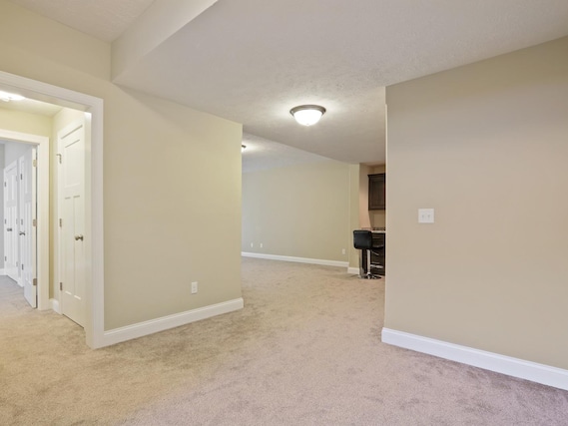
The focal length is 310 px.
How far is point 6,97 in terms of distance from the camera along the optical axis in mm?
2986

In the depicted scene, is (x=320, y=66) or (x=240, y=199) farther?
(x=240, y=199)

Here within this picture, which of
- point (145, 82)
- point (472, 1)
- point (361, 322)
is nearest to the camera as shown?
point (472, 1)

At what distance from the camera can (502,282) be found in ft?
7.54

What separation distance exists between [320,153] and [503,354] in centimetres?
401

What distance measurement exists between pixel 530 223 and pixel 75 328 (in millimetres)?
4000

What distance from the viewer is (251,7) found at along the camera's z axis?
170 centimetres

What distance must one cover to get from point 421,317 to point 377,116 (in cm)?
222

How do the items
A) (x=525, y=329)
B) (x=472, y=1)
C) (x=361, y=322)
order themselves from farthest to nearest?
1. (x=361, y=322)
2. (x=525, y=329)
3. (x=472, y=1)

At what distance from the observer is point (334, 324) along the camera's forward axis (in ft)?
10.6

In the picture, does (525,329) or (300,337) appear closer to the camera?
(525,329)

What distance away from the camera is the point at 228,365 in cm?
228

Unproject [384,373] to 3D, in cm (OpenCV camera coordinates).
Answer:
(71, 114, 223)

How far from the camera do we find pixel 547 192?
7.09 feet

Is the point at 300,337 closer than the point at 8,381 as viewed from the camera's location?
No

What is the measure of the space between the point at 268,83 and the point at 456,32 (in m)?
1.41

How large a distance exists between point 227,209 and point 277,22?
225 cm

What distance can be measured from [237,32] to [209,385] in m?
2.27

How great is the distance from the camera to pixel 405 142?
273cm

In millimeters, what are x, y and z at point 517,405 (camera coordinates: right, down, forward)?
(1364, 1129, 1868)

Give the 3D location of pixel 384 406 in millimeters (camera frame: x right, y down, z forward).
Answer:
(585, 1131, 1829)

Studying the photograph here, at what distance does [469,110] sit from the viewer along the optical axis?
7.98ft

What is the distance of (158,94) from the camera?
114 inches
